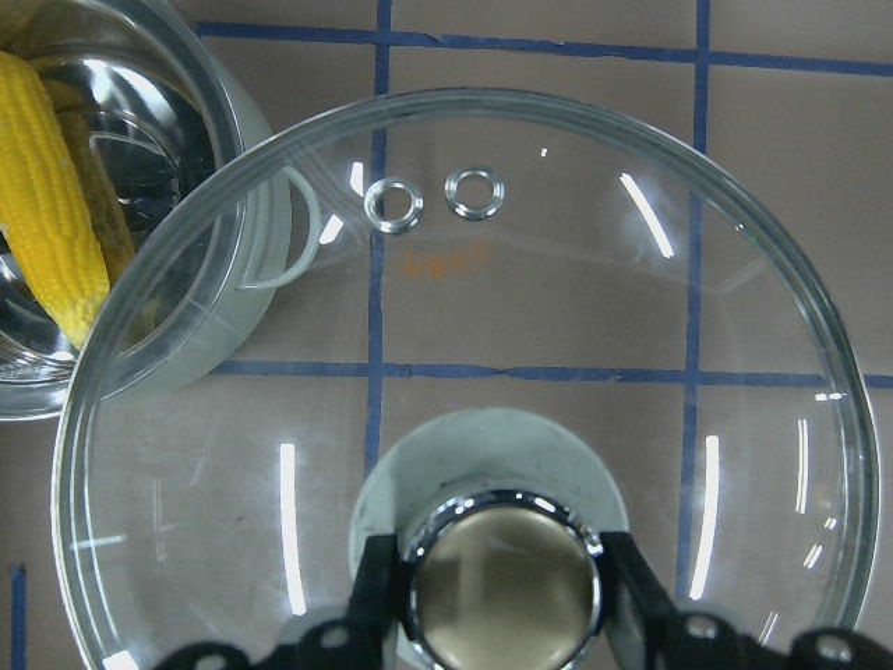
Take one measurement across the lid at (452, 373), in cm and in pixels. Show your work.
Actual size ≈ 22.9 cm
Opposite edges: (71, 385), (853, 361)
Apparent size = √((853 - 71)² + (385 - 361)²) = 782 px
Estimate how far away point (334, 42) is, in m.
0.460
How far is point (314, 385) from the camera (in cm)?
46.6
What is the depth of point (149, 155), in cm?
42.1
